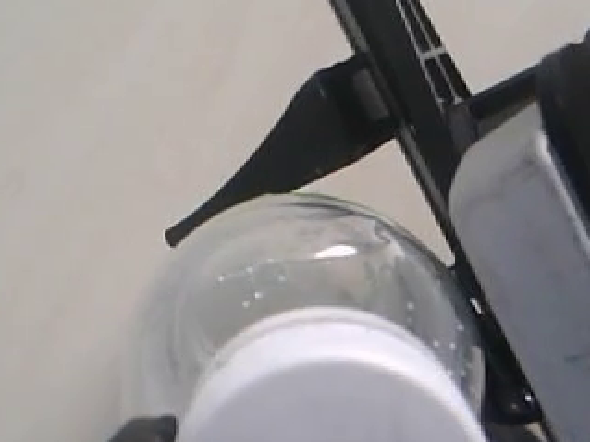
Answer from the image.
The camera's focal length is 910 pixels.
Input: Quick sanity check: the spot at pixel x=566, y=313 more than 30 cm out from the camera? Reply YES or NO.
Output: NO
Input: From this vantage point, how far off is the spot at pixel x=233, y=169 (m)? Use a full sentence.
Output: The distance from the camera to the spot at pixel x=233, y=169 is 0.357 m.
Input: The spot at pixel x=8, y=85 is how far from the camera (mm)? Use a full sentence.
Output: The spot at pixel x=8, y=85 appears at a camera distance of 380 mm.
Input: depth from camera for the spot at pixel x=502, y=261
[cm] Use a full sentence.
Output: Looking through the camera, the spot at pixel x=502, y=261 is about 16.4 cm away.
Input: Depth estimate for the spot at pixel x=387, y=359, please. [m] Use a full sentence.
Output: The z-distance from the camera to the spot at pixel x=387, y=359 is 0.101 m.
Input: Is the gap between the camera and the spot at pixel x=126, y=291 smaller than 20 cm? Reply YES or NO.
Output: NO
